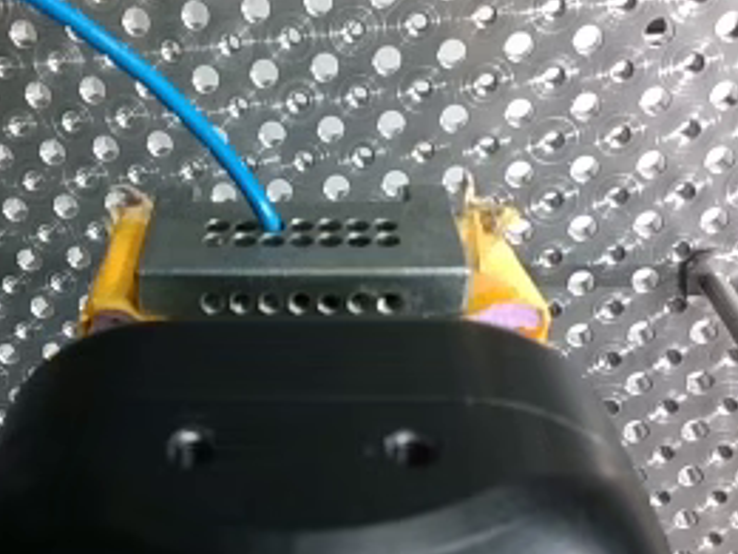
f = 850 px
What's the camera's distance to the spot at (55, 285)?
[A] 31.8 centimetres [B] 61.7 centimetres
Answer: [A] 31.8 centimetres
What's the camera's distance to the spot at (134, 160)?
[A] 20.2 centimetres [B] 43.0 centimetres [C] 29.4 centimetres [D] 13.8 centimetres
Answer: [C] 29.4 centimetres
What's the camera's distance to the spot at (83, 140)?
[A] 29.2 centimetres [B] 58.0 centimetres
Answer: [A] 29.2 centimetres
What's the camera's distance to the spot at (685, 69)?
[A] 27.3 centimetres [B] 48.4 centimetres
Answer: [A] 27.3 centimetres
